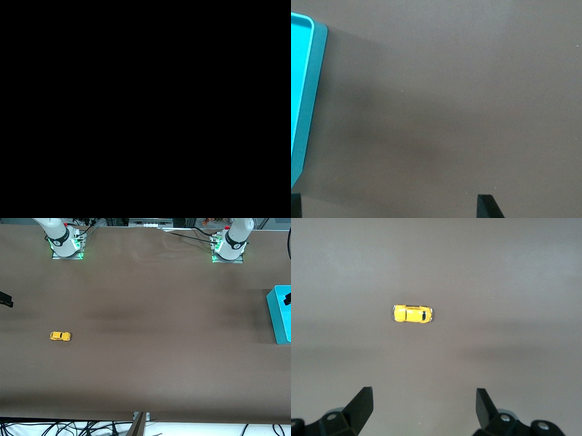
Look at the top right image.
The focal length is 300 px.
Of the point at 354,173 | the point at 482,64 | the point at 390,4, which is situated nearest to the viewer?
the point at 390,4

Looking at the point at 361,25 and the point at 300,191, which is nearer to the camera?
the point at 361,25

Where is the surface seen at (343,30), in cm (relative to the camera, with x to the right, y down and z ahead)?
(-17.1, -14.4, 52.1)

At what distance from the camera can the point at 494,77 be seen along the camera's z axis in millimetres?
560

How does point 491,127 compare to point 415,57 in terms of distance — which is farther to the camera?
point 491,127

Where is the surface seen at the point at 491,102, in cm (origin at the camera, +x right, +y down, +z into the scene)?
(10.2, -1.3, 57.1)

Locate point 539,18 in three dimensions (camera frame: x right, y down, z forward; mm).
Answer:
(183, -163, 539)

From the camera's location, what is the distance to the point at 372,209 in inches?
23.99

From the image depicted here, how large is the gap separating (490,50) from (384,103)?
218mm

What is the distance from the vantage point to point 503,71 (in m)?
0.56

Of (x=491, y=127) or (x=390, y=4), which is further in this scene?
(x=491, y=127)

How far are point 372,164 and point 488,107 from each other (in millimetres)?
251

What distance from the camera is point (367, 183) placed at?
23.44 inches

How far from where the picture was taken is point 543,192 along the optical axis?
621 millimetres

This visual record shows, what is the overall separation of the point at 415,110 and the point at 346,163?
0.569ft

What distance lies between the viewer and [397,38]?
53.2 centimetres

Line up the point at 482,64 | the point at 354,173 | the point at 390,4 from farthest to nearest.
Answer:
the point at 354,173 → the point at 482,64 → the point at 390,4

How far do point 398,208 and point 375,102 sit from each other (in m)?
0.22

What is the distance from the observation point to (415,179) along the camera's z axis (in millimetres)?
599

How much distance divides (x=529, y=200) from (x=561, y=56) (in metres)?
0.29

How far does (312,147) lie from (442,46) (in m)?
0.32

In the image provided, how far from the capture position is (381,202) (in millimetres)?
607

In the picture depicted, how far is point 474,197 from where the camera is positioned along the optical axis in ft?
2.02
